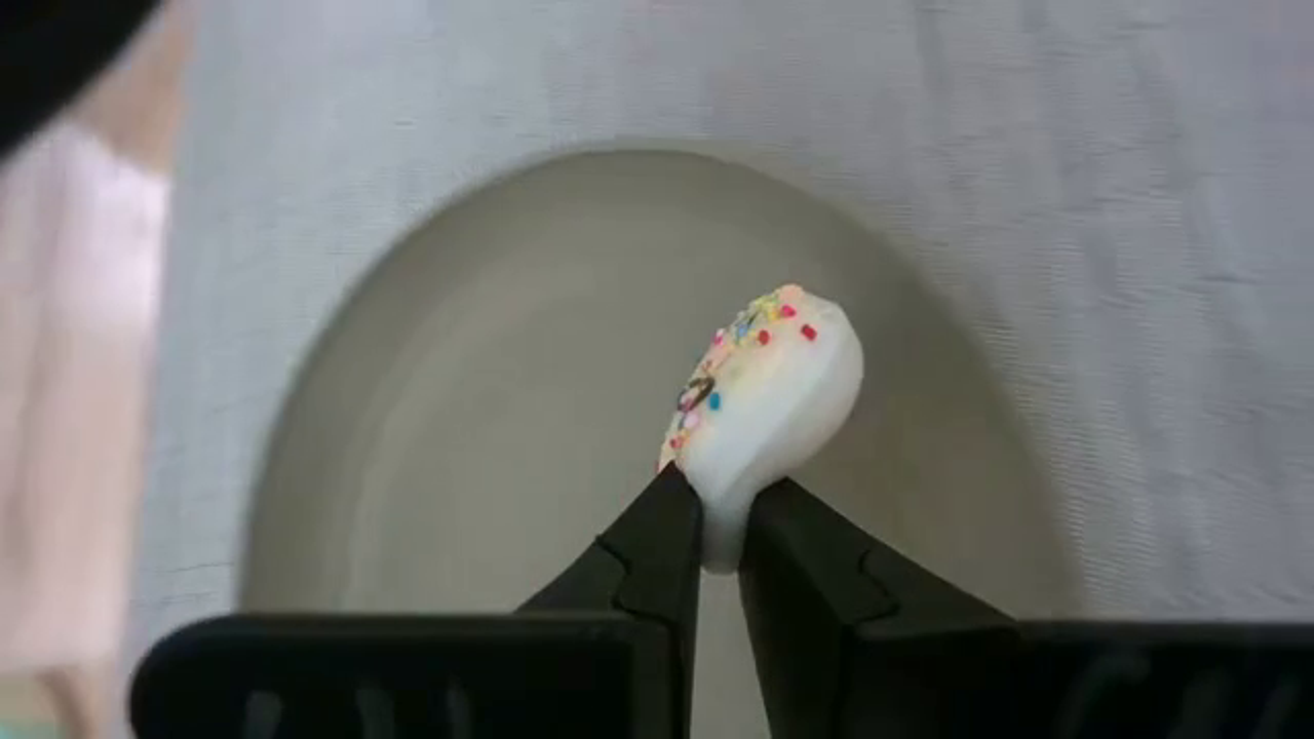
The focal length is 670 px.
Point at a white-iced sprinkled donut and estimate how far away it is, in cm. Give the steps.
Location: (764, 403)
Opposite edges: (697, 489), (833, 304)
Size in pixels = √((833 - 697)² + (489 - 304)²) = 230 px
Actual size ≈ 3.4 cm
Distance from the camera = focal length · actual size / size in pixels = 670 · 3.4 / 230 = 9.9 cm
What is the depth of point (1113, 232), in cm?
13.0
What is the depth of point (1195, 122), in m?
0.128
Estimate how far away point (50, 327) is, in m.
0.314
